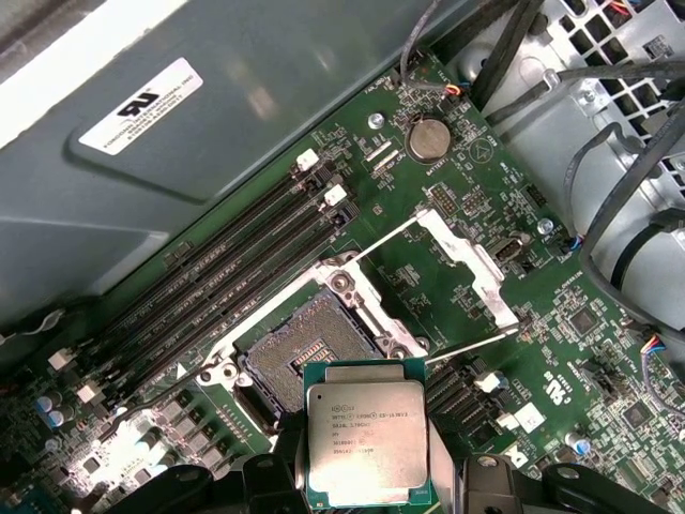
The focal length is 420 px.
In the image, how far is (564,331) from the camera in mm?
217

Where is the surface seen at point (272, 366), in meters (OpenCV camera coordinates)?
(-0.035, 0.052, 0.211)

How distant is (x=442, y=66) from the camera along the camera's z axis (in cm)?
21.0

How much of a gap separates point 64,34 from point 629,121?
250 millimetres

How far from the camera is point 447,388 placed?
21.1 cm

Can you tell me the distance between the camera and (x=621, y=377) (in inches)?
8.60

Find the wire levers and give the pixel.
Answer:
(380, 244)

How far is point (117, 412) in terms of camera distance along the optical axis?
0.206 m

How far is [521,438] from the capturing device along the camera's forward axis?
0.219 meters

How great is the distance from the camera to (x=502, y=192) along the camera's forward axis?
21.3 centimetres

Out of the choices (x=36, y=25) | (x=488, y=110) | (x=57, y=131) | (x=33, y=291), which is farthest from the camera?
(x=488, y=110)

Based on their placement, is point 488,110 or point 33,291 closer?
point 33,291

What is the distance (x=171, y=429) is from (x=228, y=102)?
0.545 ft

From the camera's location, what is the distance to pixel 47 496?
0.697 feet

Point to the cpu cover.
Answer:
(468, 265)

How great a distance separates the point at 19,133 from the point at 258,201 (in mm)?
143

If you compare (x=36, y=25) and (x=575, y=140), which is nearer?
(x=36, y=25)

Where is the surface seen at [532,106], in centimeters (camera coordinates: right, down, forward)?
(10.3, -8.4, 22.7)

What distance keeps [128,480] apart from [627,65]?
0.318 metres
